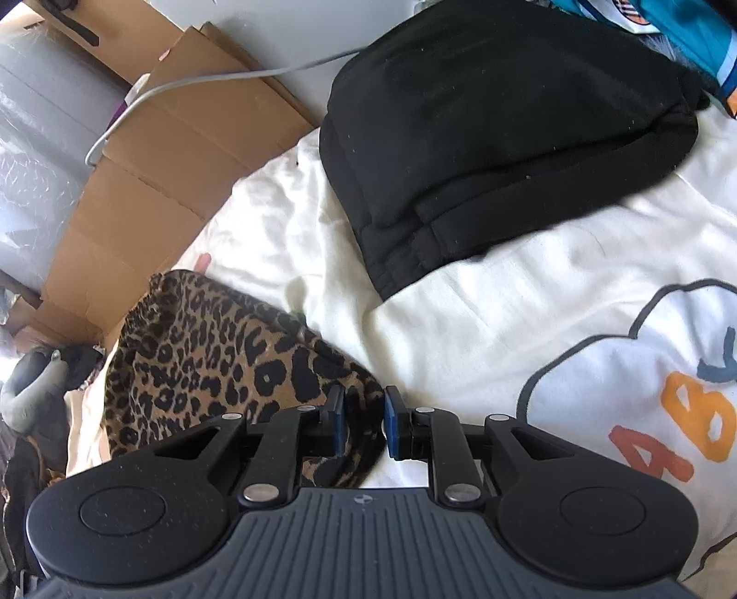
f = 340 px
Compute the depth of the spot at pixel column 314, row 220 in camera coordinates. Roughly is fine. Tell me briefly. It's about 28 centimetres away.
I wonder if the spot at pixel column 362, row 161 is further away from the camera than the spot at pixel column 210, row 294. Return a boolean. False
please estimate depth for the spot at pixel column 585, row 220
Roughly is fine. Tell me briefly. Around 14 centimetres.
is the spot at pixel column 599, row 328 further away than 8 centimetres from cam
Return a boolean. True
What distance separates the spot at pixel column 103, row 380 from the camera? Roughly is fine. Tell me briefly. It's 50 centimetres away.
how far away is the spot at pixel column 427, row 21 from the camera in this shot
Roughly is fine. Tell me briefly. Maybe 26 centimetres.
